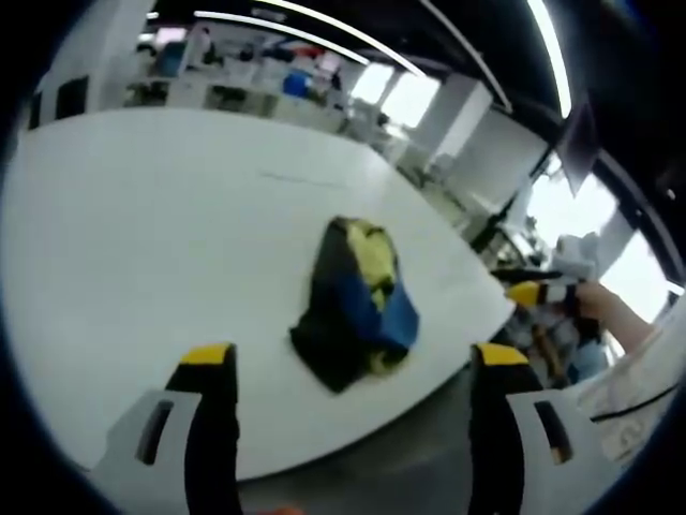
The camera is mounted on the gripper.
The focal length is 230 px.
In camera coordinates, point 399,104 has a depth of 5715 millimeters.
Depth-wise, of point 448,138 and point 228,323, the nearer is point 228,323.
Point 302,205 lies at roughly 508 millimeters from the camera.
